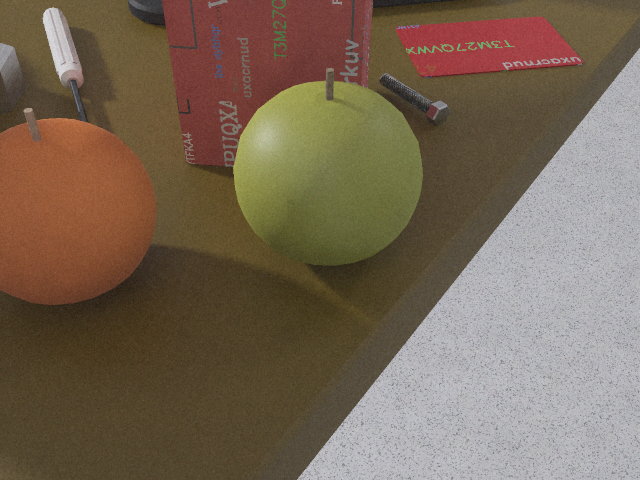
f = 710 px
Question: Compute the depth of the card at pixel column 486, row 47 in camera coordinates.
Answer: 374 mm

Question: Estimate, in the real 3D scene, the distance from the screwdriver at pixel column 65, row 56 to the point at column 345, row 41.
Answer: 160 mm

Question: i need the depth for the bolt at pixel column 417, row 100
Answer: 325 mm

